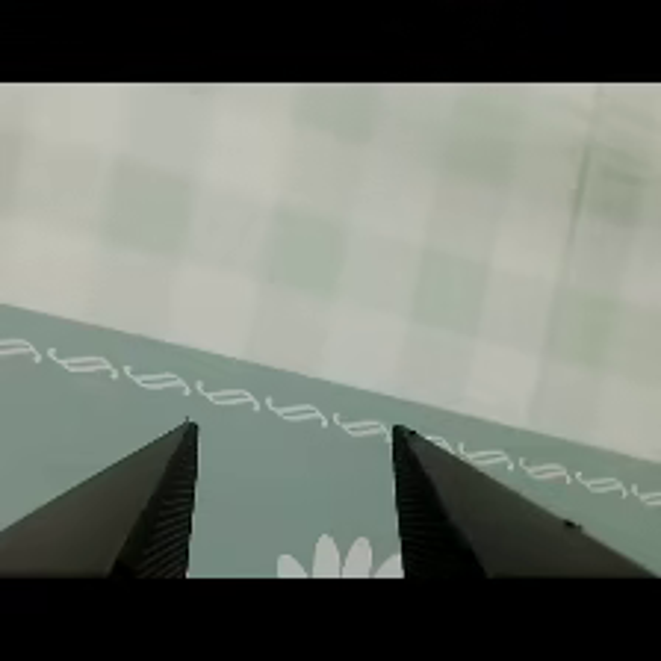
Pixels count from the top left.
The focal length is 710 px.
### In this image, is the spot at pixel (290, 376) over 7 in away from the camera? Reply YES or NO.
YES.

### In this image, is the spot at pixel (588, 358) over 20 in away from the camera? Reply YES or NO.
NO.

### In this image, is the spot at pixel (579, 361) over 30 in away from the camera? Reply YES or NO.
NO.

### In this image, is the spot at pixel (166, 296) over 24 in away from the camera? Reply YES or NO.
NO.

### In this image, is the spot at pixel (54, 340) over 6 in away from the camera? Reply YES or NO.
YES.

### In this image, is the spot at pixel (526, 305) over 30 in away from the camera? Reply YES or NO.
NO.

